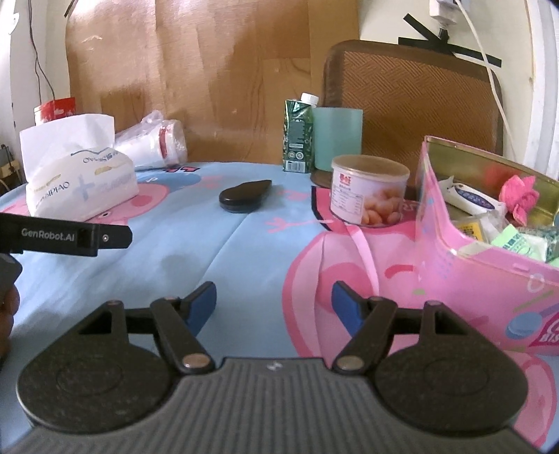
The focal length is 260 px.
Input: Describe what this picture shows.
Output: A gripper's black jaws reach over a table with a blue and pink patterned cover, which holds an open box of small items, a round container, a cup, a carton, a small flat case and a white bag, with wooden chair backs or panels behind.
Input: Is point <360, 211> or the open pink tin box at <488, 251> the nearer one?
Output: the open pink tin box at <488, 251>
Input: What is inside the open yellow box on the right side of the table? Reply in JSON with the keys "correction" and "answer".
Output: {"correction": "The open box on the right is pink, not yellow.", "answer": "It holds an assortment of small items, including a bright pink one and some packets."}
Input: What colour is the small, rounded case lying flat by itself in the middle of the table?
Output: Black
